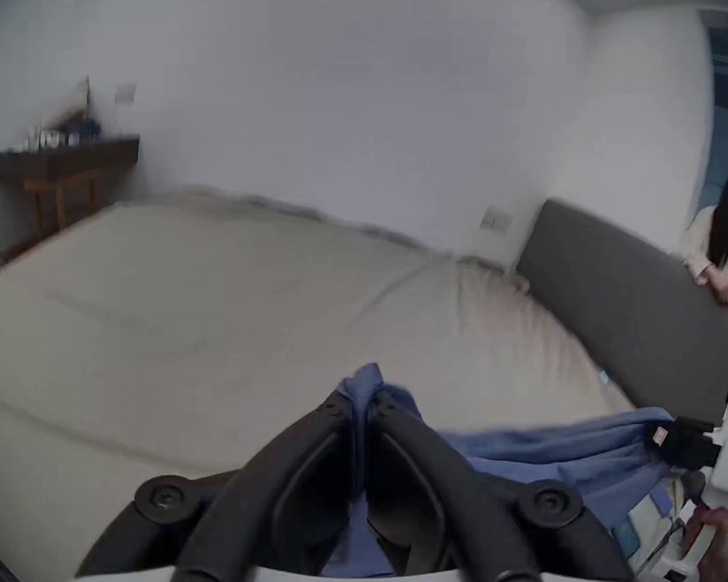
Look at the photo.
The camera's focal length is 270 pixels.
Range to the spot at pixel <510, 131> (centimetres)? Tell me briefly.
Seen from the camera, the spot at pixel <510, 131> lies at a depth of 106.7 centimetres.
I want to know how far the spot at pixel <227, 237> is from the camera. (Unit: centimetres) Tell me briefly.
From the lens, the spot at pixel <227, 237> is about 81.3 centimetres away.
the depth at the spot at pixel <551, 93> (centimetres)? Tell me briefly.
The distance between the lens and the spot at pixel <551, 93> is 93.4 centimetres.
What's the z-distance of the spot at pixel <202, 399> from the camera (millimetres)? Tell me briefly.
From where the picture was taken, the spot at pixel <202, 399> is about 338 millimetres away.
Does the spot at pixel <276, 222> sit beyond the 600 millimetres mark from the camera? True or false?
true
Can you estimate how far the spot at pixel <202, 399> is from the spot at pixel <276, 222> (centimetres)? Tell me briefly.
Straight-line distance, the spot at pixel <276, 222> to the spot at pixel <202, 399>: 86.0 centimetres.
